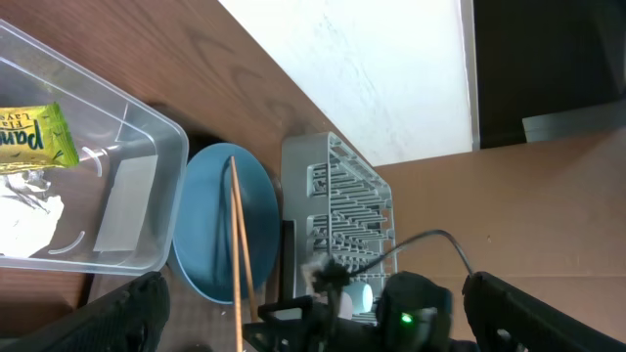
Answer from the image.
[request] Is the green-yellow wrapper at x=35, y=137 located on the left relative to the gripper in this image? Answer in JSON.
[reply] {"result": true}
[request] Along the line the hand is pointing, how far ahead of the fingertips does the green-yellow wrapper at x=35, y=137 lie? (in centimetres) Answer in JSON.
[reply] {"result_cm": 14.7}
